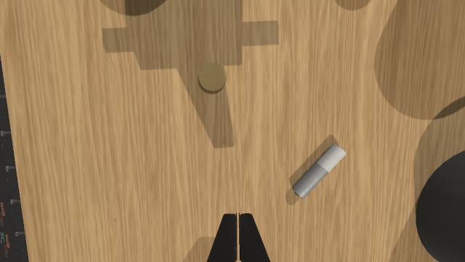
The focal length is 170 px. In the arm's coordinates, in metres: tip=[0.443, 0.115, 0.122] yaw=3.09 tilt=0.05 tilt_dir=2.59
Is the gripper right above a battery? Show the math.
Battery: pixel (318, 171)
Spot straight below the gripper: (235, 187)
Offset right in the picture ≈ 0.058 m
Offset up in the picture ≈ 0.014 m
Picture right, in the arm's axes = (cos(yaw), sin(yaw)) = (cos(3.09), sin(3.09)) = (-0.999, 0.052)
Picture up, in the arm's axes = (-sin(yaw), cos(yaw)) = (-0.052, -0.999)
Move = offset right · picture right + offset up · picture up = 0.058 · (-0.999, 0.052) + 0.014 · (-0.052, -0.999) = (-0.059, -0.011) m
New position = tip + move = (0.443, 0.115) + (-0.059, -0.011) = (0.384, 0.104) m
Length of the move = √((-0.059)² + (-0.011)²) = 0.060 m
Lined up (within 0.02 m)? 0.060 ≥ 0.02, so no
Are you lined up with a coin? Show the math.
Coin: pixel (212, 76)
Spot straight below the gripper: (235, 187)
Offset right in the picture ≈ -0.015 m
Offset up in the picture ≈ 0.080 m
Picture right, in the arm's axes = (cos(yaw), sin(yaw)) = (cos(3.09), sin(3.09)) = (-0.999, 0.052)
Picture up, in the arm's axes = (-sin(yaw), cos(yaw)) = (-0.052, -0.999)
Move = offset right · picture right + offset up · picture up = -0.015 · (-0.999, 0.052) + 0.080 · (-0.052, -0.999) = (0.011, -0.081) m
New position = tip + move = (0.443, 0.115) + (0.011, -0.081) = (0.454, 0.034) m
Length of the move = √(0.011² + (-0.081)²) = 0.082 m
Lined up (within 0.02 m)? 0.082 ≥ 0.02, so no
